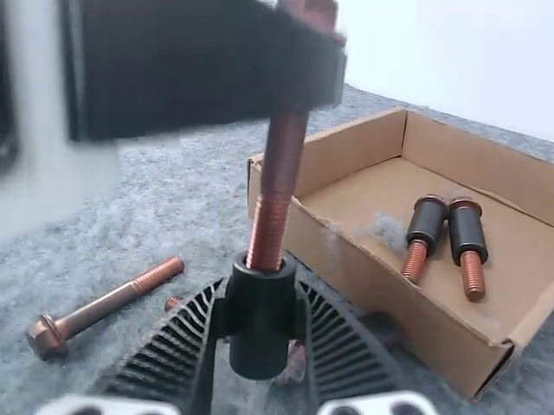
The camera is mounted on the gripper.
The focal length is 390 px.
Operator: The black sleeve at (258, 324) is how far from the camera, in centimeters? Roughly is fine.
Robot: around 11 centimeters
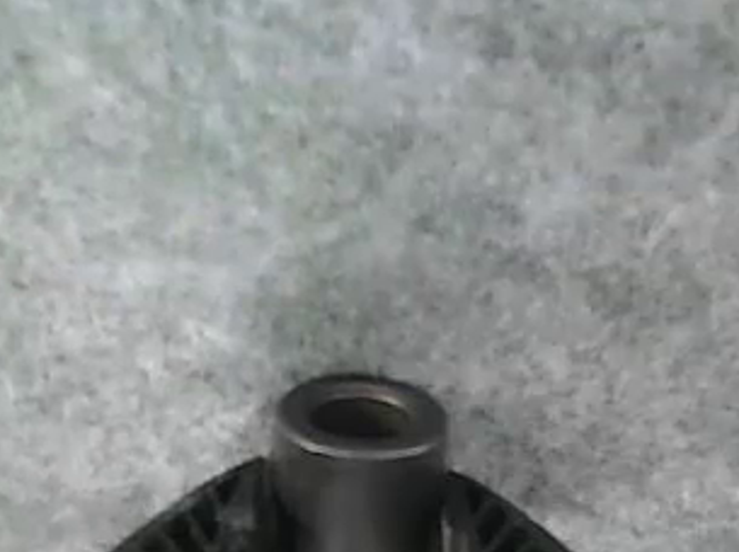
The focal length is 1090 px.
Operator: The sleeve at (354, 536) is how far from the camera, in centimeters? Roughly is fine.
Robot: around 11 centimeters
